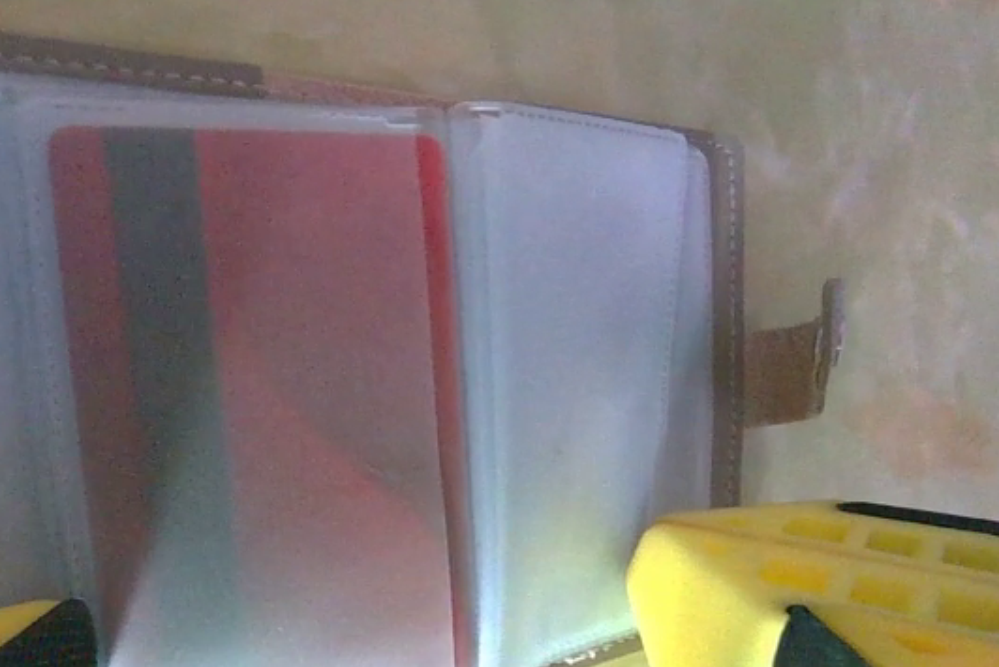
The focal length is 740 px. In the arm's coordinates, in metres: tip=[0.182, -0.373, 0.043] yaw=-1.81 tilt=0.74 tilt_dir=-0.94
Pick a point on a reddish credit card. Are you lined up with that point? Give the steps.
Reddish credit card: at (280, 386)
Spot straight below the gripper: (376, 566)
Error right in the image: about -0.016 m
Error up in the image: about 0.027 m
Image right, in the arm's axes = (cos(yaw), sin(yaw)) = (cos(-1.81), sin(-1.81)) = (-0.237, -0.972)
Image up, in the arm's axes = (-sin(yaw), cos(yaw)) = (0.972, -0.237)
Move = error right * image right + error up * image up = -0.016 * (-0.237, -0.972) + 0.027 * (0.972, -0.237) = (0.030, 0.009) m
Target = tip + move = (0.182, -0.373) + (0.030, 0.009) = (0.212, -0.364) m
Length of the move = sqrt(0.030^2 + 0.009^2) = 0.031 m
Lined up (within 0.02 m)? 0.031 >= 0.02, so no
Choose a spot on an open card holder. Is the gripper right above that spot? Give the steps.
Open card holder: at (583, 292)
Spot straight below the gripper: (376, 566)
Error right in the image: about 0.038 m
Error up in the image: about 0.044 m
Image right, in the arm's axes = (cos(yaw), sin(yaw)) = (cos(-1.81), sin(-1.81)) = (-0.237, -0.972)
Image up, in the arm's axes = (-sin(yaw), cos(yaw)) = (0.972, -0.237)
Move = error right * image right + error up * image up = 0.038 * (-0.237, -0.972) + 0.044 * (0.972, -0.237) = (0.034, -0.047) m
Target = tip + move = (0.182, -0.373) + (0.034, -0.047) = (0.216, -0.420) m
Length of the move = sqrt(0.034^2 + (-0.047)^2) = 0.058 m
Lined up (within 0.02 m)? 0.058 >= 0.02, so no
